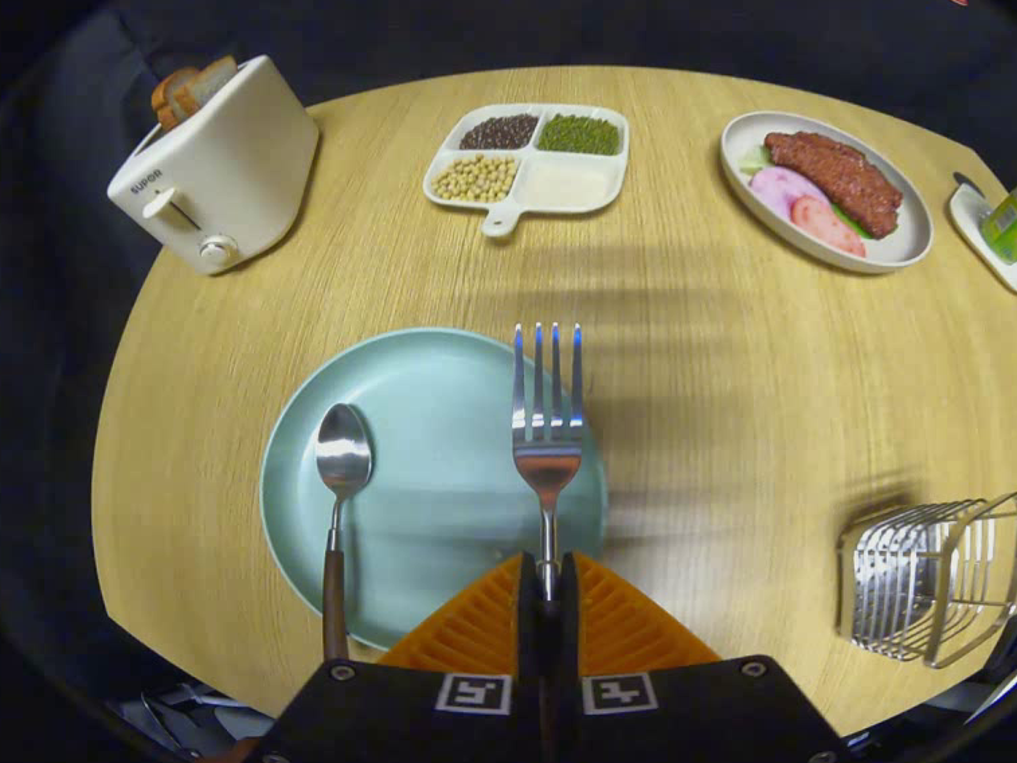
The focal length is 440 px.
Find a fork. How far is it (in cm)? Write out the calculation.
Position in the image: (542, 466)
Edges: (515, 462), (581, 462)
Span in the image = 581 - 515 = 66 px
True span ≈ 2.4 cm
Distance = focal length × true span / span in the image = 440 × 2.4 / 66 = 16.0 cm
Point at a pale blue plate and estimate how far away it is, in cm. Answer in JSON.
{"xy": [439, 520], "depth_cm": 24.2}
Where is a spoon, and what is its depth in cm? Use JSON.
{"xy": [344, 446], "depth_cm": 25.3}
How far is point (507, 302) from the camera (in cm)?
29.8
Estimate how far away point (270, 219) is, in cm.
31.5
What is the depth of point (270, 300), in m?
0.32
